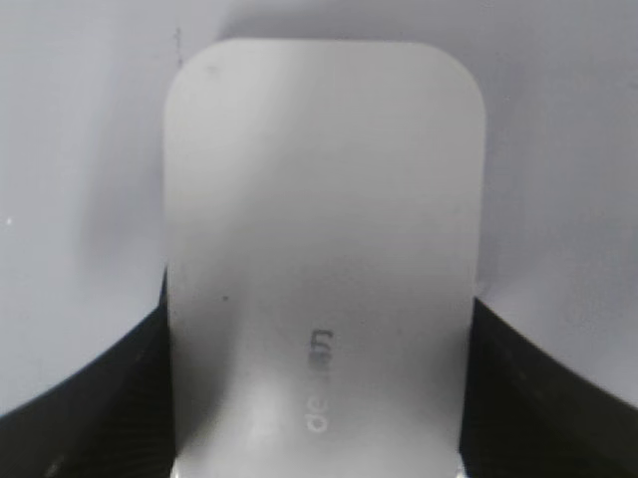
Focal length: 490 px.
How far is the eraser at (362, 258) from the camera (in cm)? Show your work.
Actual size ≈ 6.2 cm
Endpoints: (167, 258), (477, 258)
Size in pixels = 477 - 167 = 310 px
Distance = focal length · actual size / size in pixels = 490 · 6.2 / 310 = 9.8 cm
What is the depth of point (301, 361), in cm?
10.1
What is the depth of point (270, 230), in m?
0.10
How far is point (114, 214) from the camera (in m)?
0.13
